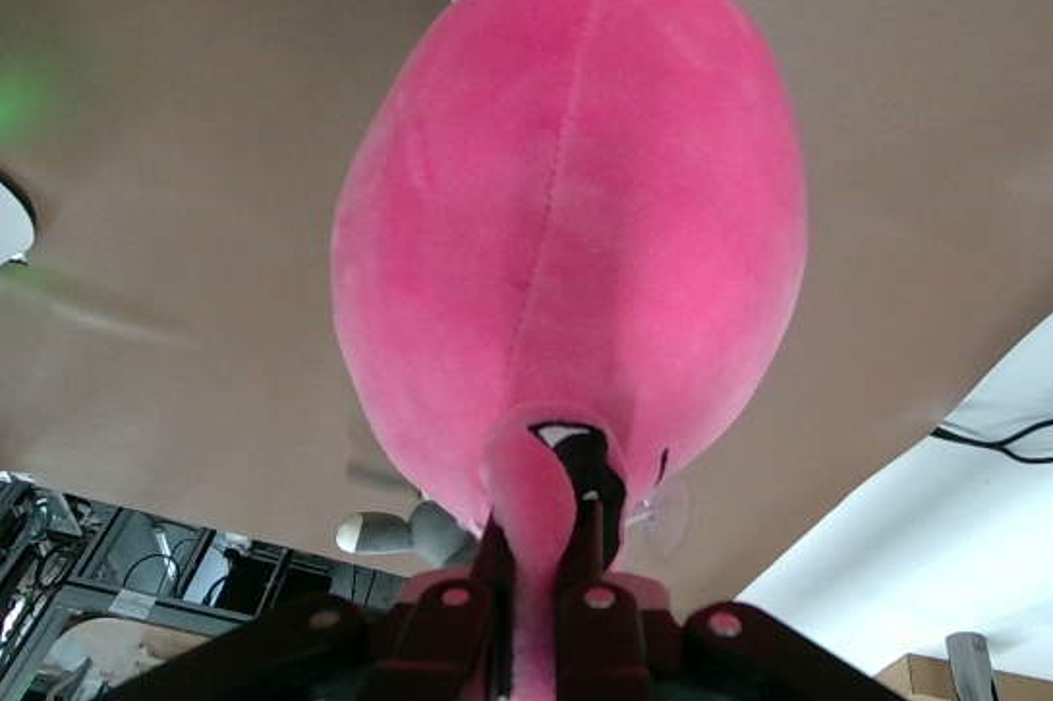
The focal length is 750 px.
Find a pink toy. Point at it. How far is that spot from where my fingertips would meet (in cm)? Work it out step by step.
Where the fingertips would meet: pixel (546, 575), depth: about 16.4 cm
Pink toy: pixel (572, 217), depth: about 16.7 cm
Forward = object depth - fingertip depth = 16.7 - 16.4 = 0.3 cm
Right of the fingertips: about 0.6 cm
Down from the fingertips: about -7.9 cm
Straight-line distance = sqrt(forward^2 + right^2 + down^2) = sqrt(0.3^2 + 0.6^2 + (-7.9)^2) = 7.9 cm
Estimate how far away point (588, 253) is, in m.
0.165
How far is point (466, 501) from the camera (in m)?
0.163
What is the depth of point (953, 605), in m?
1.145
